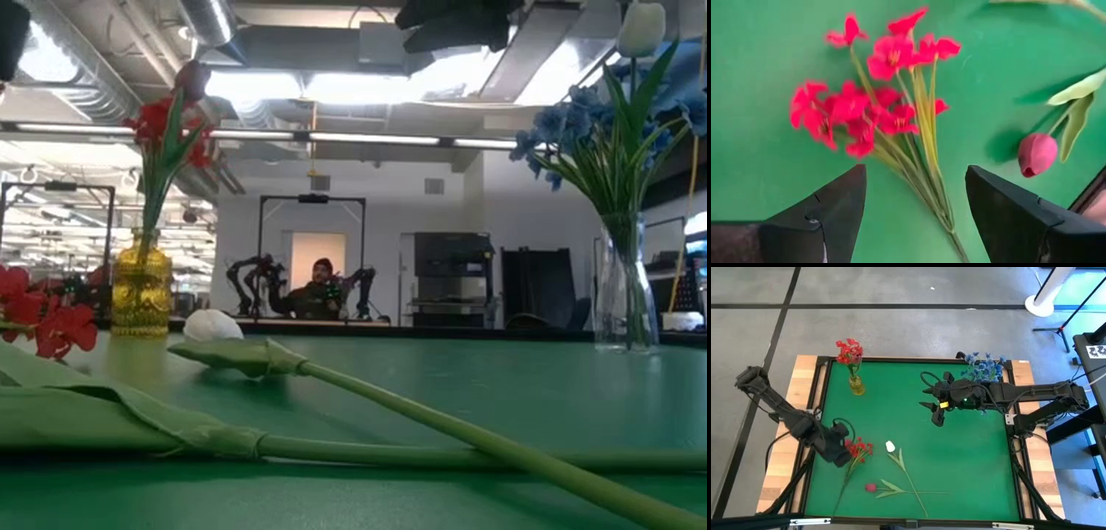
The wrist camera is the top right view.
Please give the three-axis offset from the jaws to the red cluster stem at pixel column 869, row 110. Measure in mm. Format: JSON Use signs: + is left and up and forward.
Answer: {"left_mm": 24, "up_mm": 11, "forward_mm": 80}
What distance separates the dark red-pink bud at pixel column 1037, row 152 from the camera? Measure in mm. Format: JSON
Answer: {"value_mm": 226}
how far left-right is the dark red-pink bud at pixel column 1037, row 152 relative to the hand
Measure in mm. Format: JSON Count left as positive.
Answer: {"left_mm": -134}
